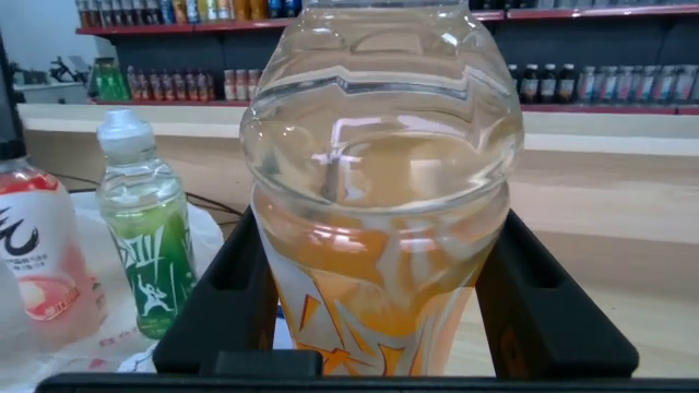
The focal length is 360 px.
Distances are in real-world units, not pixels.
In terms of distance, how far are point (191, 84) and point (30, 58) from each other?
7.236 ft

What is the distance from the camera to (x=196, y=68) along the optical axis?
86.07 inches

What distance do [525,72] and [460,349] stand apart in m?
1.740

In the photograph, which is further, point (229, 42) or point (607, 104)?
point (229, 42)

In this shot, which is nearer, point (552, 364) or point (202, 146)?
point (552, 364)

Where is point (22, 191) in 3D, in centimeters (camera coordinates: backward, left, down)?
(-31.7, 28.9, -0.3)

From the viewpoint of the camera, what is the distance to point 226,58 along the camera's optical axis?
6.984ft

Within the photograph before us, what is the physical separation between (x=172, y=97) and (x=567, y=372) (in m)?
2.265

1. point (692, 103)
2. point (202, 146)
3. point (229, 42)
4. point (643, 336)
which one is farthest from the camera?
point (229, 42)

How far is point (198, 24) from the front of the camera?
1925mm

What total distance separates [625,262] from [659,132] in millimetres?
173

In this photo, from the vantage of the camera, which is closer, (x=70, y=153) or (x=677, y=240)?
(x=677, y=240)

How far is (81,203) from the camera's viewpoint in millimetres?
424

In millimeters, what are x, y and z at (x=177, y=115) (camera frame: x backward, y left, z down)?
(-584, 277, -131)

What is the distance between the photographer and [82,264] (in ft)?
1.225

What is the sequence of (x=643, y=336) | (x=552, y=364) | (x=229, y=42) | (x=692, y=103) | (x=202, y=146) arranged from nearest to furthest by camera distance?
1. (x=552, y=364)
2. (x=643, y=336)
3. (x=202, y=146)
4. (x=692, y=103)
5. (x=229, y=42)

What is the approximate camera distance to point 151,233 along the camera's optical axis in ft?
1.021

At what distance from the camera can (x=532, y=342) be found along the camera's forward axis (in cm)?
7.2

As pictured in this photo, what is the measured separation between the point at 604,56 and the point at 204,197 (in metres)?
1.960

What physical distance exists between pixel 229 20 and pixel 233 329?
7.025 feet

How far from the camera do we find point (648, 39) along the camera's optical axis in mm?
1638

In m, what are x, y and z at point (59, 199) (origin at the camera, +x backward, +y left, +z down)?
(-0.341, 0.276, 0.004)

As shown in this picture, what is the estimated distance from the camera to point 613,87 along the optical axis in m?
1.578
